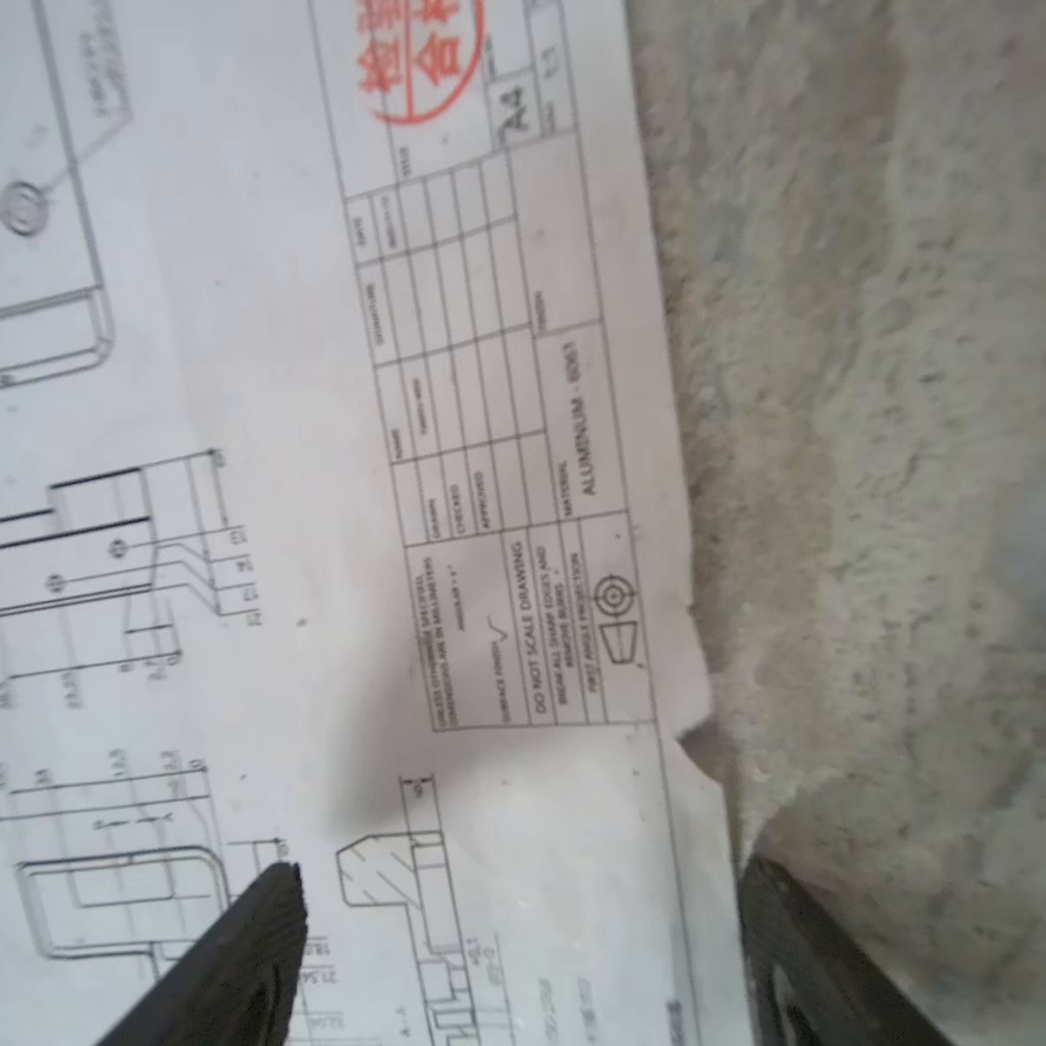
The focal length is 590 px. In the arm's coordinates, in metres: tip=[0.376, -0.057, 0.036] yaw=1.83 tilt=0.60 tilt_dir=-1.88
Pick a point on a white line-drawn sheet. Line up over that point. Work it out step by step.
White line-drawn sheet: at (209, 579)
Going straight down, the gripper lands at: (536, 866)
Error right in the image ≈ -0.054 m
Error up in the image ≈ 0.044 m
Image right, in the arm's axes = (cos(yaw), sin(yaw)) = (cos(1.83), sin(1.83)) = (-0.256, 0.967)
Image up, in the arm's axes = (-sin(yaw), cos(yaw)) = (-0.967, -0.256)
Move = error right × image right + error up × image up = -0.054 × (-0.256, 0.967) + 0.044 × (-0.967, -0.256) = (-0.029, -0.063) m
Goal = tip + move = (0.376, -0.057) + (-0.029, -0.063) = (0.347, -0.120) m
Distance to move = √((-0.029)² + (-0.063)²) = 0.069 m
Lined up before moving (within 0.02 m)? 0.069 ≥ 0.02, so no
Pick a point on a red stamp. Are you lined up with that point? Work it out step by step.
Red stamp: at (418, 59)
Going straight down, the gripper lands at: (536, 866)
Error right in the image ≈ -0.017 m
Error up in the image ≈ 0.118 m
Image right, in the arm's axes = (cos(yaw), sin(yaw)) = (cos(1.83), sin(1.83)) = (-0.256, 0.967)
Image up, in the arm's axes = (-sin(yaw), cos(yaw)) = (-0.967, -0.256)
Move = error right × image right + error up × image up = -0.017 × (-0.256, 0.967) + 0.118 × (-0.967, -0.256) = (-0.110, -0.047) m
Goal = tip + move = (0.376, -0.057) + (-0.110, -0.047) = (0.266, -0.104) m
Distance to move = √((-0.110)² + (-0.047)²) = 0.120 m
Lined up (within 0.02 m)? 0.120 ≥ 0.02, so no
